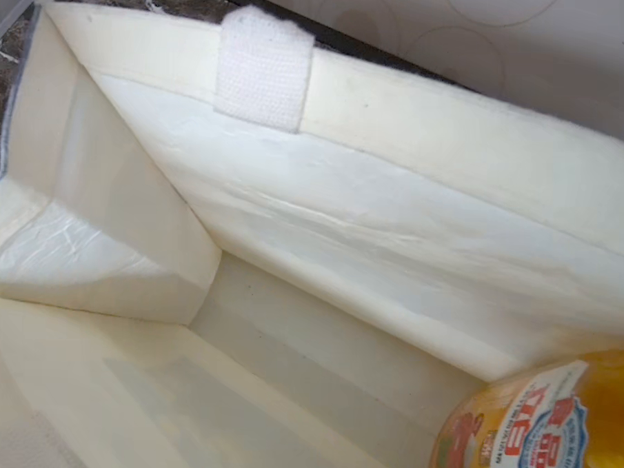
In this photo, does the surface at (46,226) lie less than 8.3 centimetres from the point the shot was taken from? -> No.
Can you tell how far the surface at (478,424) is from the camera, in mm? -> 325 millimetres.
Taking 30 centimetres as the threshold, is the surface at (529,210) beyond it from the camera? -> No.
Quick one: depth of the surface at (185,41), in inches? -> 7.4 inches.
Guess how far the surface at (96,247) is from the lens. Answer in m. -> 0.233 metres.
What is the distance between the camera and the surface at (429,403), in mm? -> 407 millimetres.
